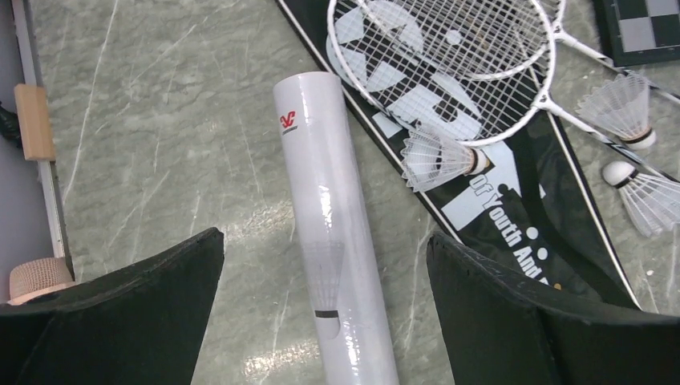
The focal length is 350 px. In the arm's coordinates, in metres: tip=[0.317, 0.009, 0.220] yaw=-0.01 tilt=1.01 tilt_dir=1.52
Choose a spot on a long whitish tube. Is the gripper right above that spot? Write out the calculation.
Long whitish tube: at (331, 220)
Spot straight below the gripper: (321, 236)
Error right in the picture ≈ 0.008 m
Error up in the picture ≈ 0.014 m
Picture right, in the arm's axes = (cos(yaw), sin(yaw)) = (cos(-0.01), sin(-0.01)) = (1.000, -0.010)
Picture up, in the arm's axes = (-sin(yaw), cos(yaw)) = (0.010, 1.000)
Move = error right * picture right + error up * picture up = 0.008 * (1.000, -0.010) + 0.014 * (0.010, 1.000) = (0.008, 0.014) m
Goal = tip + move = (0.317, 0.009) + (0.008, 0.014) = (0.325, 0.023) m
Length of the move = sqrt(0.008^2 + 0.014^2) = 0.016 m
Lined up (within 0.02 m)? 0.016 < 0.02, so yes
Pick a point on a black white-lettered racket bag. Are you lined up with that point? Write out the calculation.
Black white-lettered racket bag: at (518, 210)
Spot straight below the gripper: (321, 236)
Error right in the picture ≈ 0.202 m
Error up in the picture ≈ 0.029 m
Picture right, in the arm's axes = (cos(yaw), sin(yaw)) = (cos(-0.01), sin(-0.01)) = (1.000, -0.010)
Picture up, in the arm's axes = (-sin(yaw), cos(yaw)) = (0.010, 1.000)
Move = error right * picture right + error up * picture up = 0.202 * (1.000, -0.010) + 0.029 * (0.010, 1.000) = (0.202, 0.027) m
Goal = tip + move = (0.317, 0.009) + (0.202, 0.027) = (0.519, 0.036) m
Length of the move = sqrt(0.202^2 + 0.027^2) = 0.204 m
Lined up (within 0.02 m)? 0.204 >= 0.02, so no
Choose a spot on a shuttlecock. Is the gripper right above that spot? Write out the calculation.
Shuttlecock: at (615, 107)
Spot straight below the gripper: (321, 236)
Error right in the picture ≈ 0.311 m
Error up in the picture ≈ 0.141 m
Picture right, in the arm's axes = (cos(yaw), sin(yaw)) = (cos(-0.01), sin(-0.01)) = (1.000, -0.010)
Picture up, in the arm's axes = (-sin(yaw), cos(yaw)) = (0.010, 1.000)
Move = error right * picture right + error up * picture up = 0.311 * (1.000, -0.010) + 0.141 * (0.010, 1.000) = (0.312, 0.138) m
Goal = tip + move = (0.317, 0.009) + (0.312, 0.138) = (0.629, 0.147) m
Length of the move = sqrt(0.312^2 + 0.138^2) = 0.341 m
Lined up (within 0.02 m)? 0.341 >= 0.02, so no
